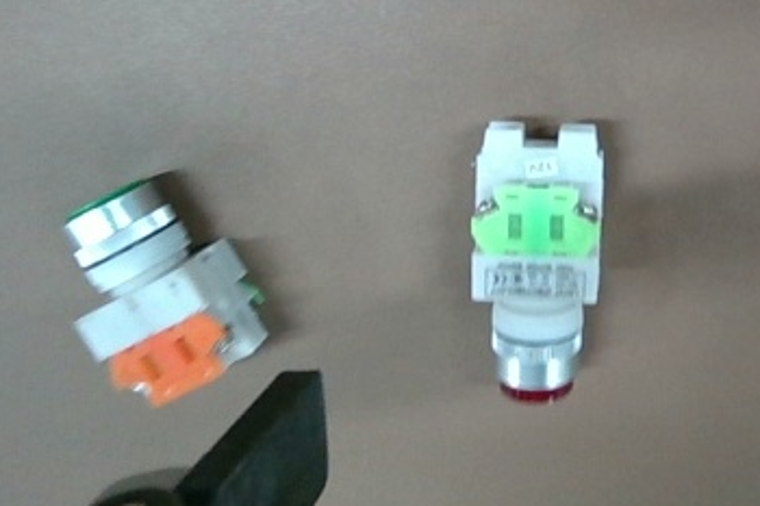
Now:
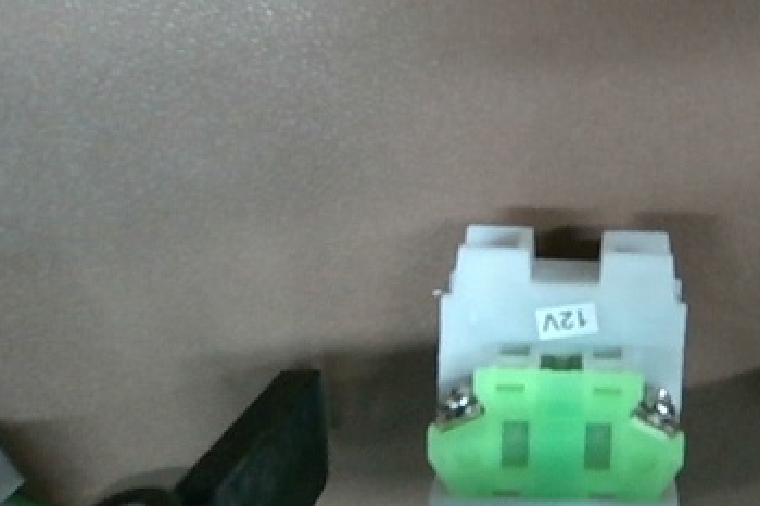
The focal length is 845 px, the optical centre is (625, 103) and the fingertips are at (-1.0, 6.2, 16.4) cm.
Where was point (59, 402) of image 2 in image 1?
[267, 228]
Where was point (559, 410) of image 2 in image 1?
[536, 208]
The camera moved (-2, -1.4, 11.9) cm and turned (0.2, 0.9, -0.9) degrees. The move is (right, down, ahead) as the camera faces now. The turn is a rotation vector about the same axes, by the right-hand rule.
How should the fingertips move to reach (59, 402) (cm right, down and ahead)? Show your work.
In image 1: (267, 228)
Lens distortion: small
Corrected for the turn = (267, 228) rotated by (-0.2, -0.9, 0.9) degrees = (249, 226)
Parallax in x = 249 - 59 = 190 px
Pixels from centre = 249 - 625 = -376 px
Depth = (focal length * move right - pixels from centre * move ahead) / parallax = (845 * (-2) - (-376) * 11.9) / 190 = (-1690 - (-4474.4)) / 190 = 2784.4 / 190 = 14.7 cm
Right of the camera = (x - centre x) * depth / focal length = (59 - 625) * 14.7 / 845 = -9.8 cm
Down from the camera = (y - centre y) * depth / focal length = (402 - 103) * 14.7 / 845 = 5.2 cm
From the fingertips = (right, down, depth) - fingertips = (-9.8, 5.2, 14.7) - (-1.0, 6.2, 16.4) = (-8.8, -1.0, -1.7) cm
Between the fingers? no
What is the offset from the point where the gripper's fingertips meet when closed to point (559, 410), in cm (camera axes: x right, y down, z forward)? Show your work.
In image 1: (536, 208)
Lens distortion: small
Corrected for the turn = (536, 208) rotated by (-0.2, -0.9, 0.9) degrees = (521, 210)
Parallax in y = 210 - 410 = -200 px
Pixels from centre = 210 - 103 = 107 px
Depth = (focal length * move down - pixels from centre * move ahead) / parallax = (845 * (-1.4) - 107 * 11.9) / (-200) = (-1183 - 1273.3) / (-200) = -2456.3 / (-200) = 12.3 cm
Right of the camera = (x - centre x) * depth / focal length = (559 - 625) * 12.3 / 845 = -1.0 cm
Down from the camera = (y - centre y) * depth / focal length = (410 - 103) * 12.3 / 845 = 4.5 cm
From the fingertips = (right, down, depth) - fingertips = (-1.0, 4.5, 12.3) - (-1.0, 6.2, 16.4) = (0.0, -1.7, -4.1) cm
Between the fingers? no
